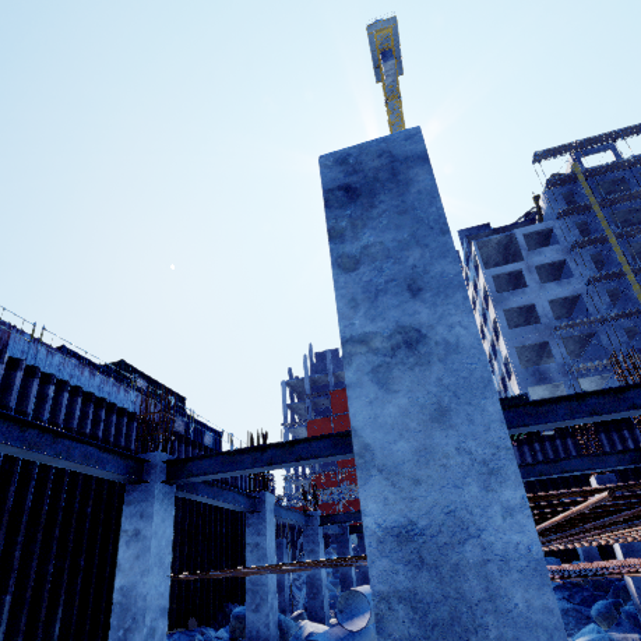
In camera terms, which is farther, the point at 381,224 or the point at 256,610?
the point at 256,610

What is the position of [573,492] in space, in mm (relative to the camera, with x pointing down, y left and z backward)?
(769, -1127, -1961)

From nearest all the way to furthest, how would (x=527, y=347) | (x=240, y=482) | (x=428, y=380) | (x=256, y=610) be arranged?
(x=428, y=380)
(x=256, y=610)
(x=240, y=482)
(x=527, y=347)

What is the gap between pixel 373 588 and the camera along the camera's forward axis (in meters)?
1.57

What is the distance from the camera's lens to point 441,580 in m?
1.52

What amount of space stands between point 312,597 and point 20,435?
1278 cm

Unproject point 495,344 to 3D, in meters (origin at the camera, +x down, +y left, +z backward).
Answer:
(2.75, -19.32, -49.57)

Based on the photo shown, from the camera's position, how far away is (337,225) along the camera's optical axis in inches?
95.8

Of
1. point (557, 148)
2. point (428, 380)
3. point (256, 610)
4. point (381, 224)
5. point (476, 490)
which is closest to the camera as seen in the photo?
point (476, 490)

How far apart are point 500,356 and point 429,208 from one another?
4581 centimetres

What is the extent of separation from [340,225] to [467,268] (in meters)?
55.9

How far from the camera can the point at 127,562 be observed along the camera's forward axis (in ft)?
22.8

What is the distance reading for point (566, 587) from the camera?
1746 centimetres

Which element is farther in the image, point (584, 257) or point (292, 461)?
point (584, 257)

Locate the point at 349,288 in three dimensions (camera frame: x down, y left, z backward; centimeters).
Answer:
(-15, -14, -222)

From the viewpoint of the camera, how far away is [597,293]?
41.0 metres

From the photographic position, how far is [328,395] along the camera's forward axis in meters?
73.8

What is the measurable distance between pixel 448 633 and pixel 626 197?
2076 inches

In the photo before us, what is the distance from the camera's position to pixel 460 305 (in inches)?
79.2

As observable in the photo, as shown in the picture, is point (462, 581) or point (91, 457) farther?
point (91, 457)

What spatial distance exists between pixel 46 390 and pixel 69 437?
6366 millimetres

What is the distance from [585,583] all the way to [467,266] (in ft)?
137

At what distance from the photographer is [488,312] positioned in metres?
46.6
